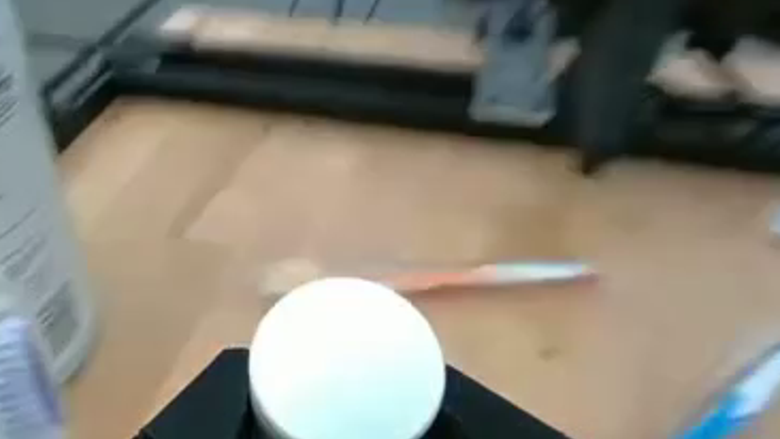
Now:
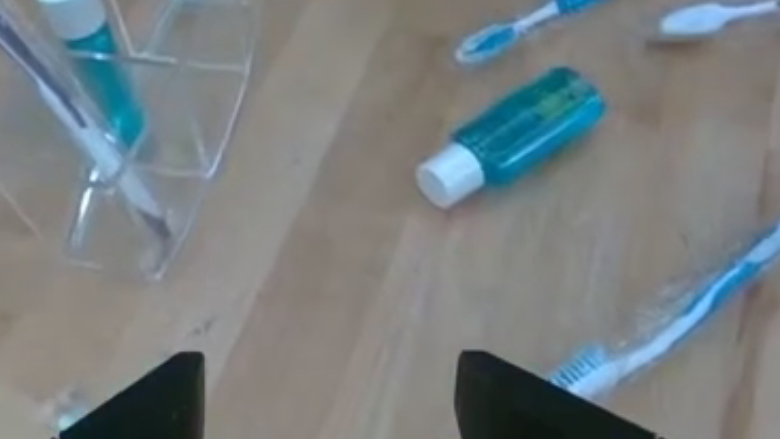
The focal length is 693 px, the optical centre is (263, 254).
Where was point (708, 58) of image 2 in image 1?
out of view
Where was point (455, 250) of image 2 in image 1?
out of view
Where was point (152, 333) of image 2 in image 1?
out of view
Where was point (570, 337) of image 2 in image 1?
out of view
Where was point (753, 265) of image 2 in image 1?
out of view
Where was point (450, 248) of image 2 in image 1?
out of view
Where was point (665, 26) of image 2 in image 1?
out of view
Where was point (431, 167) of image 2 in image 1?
out of view
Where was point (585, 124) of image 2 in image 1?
out of view
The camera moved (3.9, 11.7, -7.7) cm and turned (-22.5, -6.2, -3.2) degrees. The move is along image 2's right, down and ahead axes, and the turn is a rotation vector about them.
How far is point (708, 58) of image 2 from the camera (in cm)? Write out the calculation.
In image 1: out of view, so can't triangulate
Depth ≈ 33.5 cm
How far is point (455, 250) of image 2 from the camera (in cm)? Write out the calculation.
In image 1: out of view, so can't triangulate
Depth ≈ 30.1 cm
